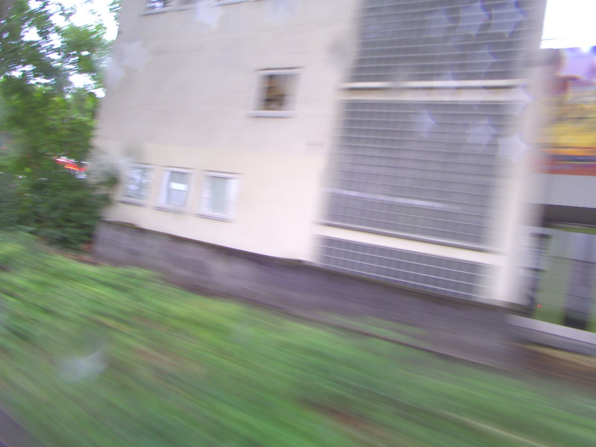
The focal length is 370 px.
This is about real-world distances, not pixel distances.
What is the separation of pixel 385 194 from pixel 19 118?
36.7ft

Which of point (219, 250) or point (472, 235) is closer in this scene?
point (472, 235)

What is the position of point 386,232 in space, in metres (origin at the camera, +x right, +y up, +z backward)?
(1.94, -0.19, -8.06)

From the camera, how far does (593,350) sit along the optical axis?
669cm

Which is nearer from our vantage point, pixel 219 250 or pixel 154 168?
pixel 219 250

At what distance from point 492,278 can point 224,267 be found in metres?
5.38

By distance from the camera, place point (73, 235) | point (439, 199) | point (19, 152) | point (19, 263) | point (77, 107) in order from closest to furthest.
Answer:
point (19, 263), point (439, 199), point (73, 235), point (19, 152), point (77, 107)

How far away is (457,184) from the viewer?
24.9 ft

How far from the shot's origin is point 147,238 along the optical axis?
30.0 ft

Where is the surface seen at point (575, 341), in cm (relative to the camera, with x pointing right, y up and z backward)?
(573, -234, -748)

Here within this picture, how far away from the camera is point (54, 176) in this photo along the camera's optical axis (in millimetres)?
11405

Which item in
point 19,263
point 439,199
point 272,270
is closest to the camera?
point 19,263

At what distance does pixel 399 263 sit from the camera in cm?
788

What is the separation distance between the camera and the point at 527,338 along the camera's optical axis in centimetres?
664

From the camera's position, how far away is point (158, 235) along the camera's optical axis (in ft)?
29.4

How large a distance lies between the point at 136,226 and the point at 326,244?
16.7 feet

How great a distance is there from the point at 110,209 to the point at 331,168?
292 inches

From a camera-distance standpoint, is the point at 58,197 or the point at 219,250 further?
the point at 58,197

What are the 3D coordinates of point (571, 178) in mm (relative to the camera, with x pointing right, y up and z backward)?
(5164, 822, -6920)

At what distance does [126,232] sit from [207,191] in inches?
91.7

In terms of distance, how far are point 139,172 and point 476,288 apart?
32.7 feet

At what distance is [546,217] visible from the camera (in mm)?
8340

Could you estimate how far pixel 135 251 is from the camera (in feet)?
30.5
